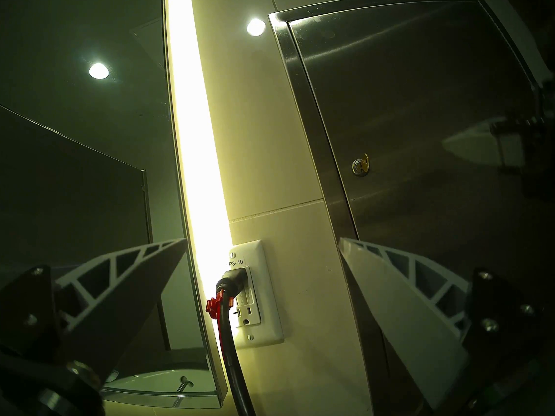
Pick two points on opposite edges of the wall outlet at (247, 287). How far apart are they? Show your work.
Actual size ≈ 11.6 cm
Endpoints: (238, 244), (260, 344)
Size in the image = √((260 - 238)² + (344 - 244)²) = 102 px
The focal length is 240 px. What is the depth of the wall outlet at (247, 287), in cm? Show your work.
Distance from the camera = focal length × actual size / size in the image = 240 × 11.6 / 102 = 27.3 cm
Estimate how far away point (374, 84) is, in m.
0.308
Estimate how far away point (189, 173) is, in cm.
30.4
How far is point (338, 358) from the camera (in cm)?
24.4
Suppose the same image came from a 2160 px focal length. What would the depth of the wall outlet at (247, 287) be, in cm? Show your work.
Distance from the camera = focal length × actual size / size in the image = 2160 × 11.6 / 102 = 245.6 cm
